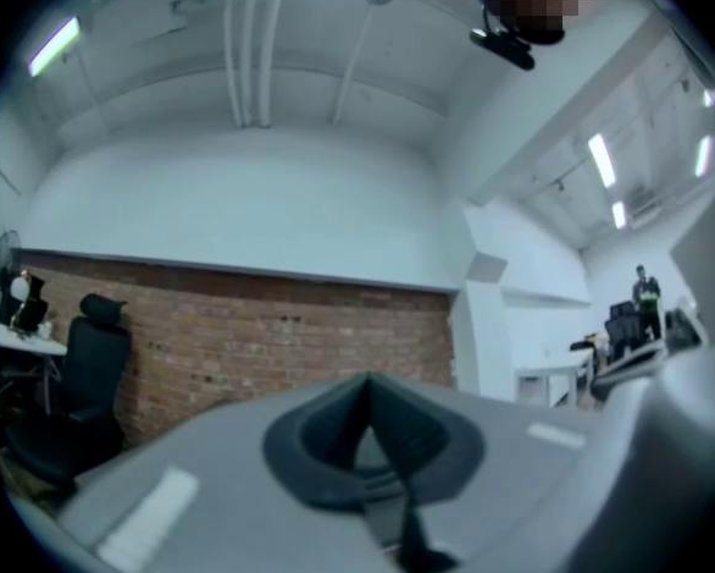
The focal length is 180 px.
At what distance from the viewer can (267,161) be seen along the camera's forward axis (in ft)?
3.64

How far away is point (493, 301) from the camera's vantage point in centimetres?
117.6

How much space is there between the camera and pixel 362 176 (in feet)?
4.29

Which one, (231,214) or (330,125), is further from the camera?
(330,125)

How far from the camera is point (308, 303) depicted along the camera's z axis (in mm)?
1016

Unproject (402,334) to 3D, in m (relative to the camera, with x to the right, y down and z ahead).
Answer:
(0.279, 0.301, 1.111)

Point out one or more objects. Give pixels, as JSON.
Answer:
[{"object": "black office chair", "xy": [77, 386]}]

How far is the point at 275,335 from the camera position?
2.987 feet

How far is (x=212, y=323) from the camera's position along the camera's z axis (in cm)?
83.0

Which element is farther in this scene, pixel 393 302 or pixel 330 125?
pixel 330 125

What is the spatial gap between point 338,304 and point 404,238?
62.6 cm

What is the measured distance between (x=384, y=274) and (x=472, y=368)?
0.83m

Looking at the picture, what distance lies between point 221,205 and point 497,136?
2004 millimetres

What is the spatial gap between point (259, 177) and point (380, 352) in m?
1.37

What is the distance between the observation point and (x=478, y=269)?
114.5cm

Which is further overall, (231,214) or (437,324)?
(437,324)

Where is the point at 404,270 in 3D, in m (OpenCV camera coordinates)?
(0.291, -0.099, 1.108)

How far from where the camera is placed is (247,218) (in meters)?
0.94
